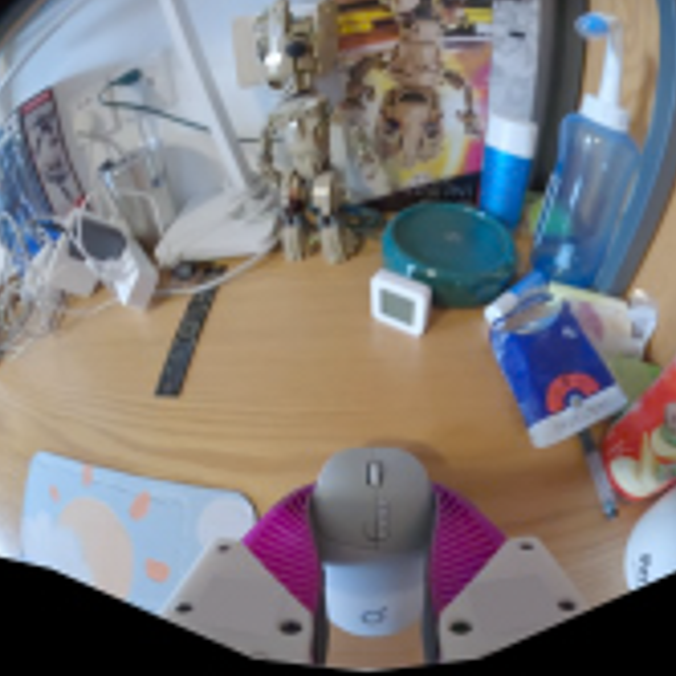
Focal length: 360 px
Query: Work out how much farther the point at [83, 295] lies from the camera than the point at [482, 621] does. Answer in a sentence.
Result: The point at [83, 295] sits 30.1 cm further back.
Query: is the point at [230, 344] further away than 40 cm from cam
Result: No
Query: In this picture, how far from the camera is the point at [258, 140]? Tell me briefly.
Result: Looks like 33.6 cm.
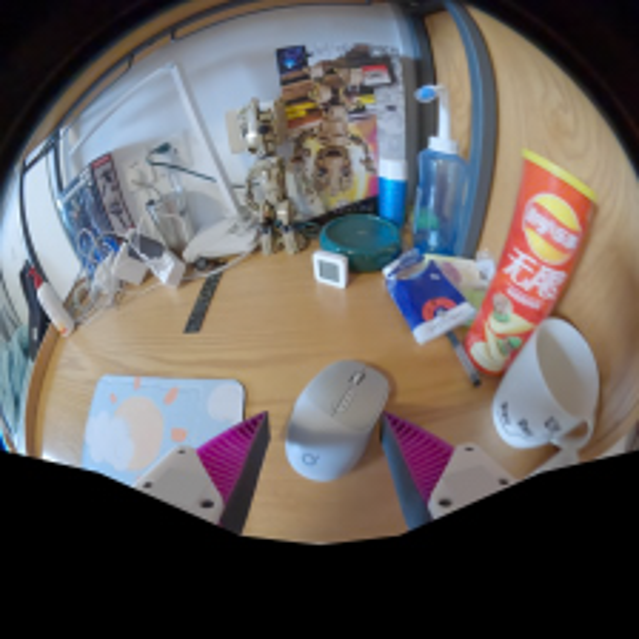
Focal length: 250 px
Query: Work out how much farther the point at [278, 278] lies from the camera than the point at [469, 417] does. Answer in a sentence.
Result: The point at [278, 278] sits 16.0 cm further back.
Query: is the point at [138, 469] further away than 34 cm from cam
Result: No
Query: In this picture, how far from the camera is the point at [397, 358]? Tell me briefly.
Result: Looks like 24.1 cm.
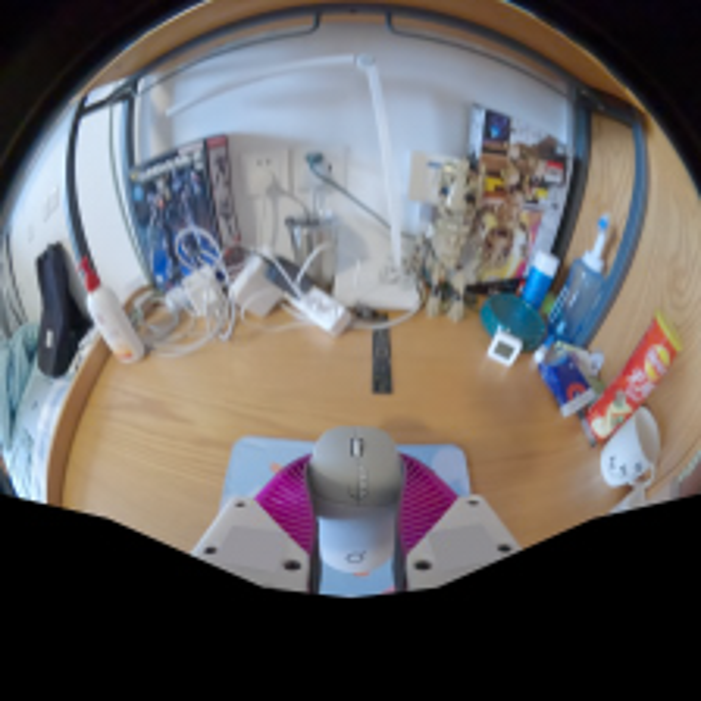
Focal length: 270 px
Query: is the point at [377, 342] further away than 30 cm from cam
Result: Yes
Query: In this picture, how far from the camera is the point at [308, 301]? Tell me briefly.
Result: Looks like 39.0 cm.
